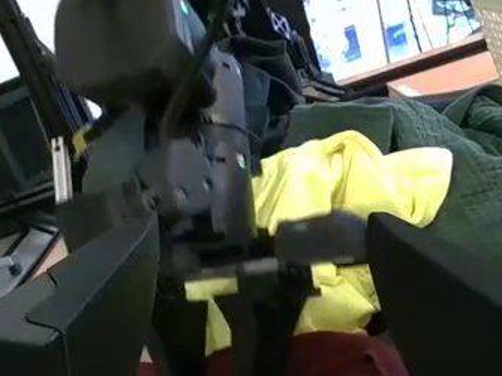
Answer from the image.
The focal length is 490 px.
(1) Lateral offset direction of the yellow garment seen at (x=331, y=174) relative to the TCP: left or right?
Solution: Right.
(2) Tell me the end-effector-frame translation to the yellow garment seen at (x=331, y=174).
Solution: 64 mm to the right; 79 mm down; 221 mm forward.
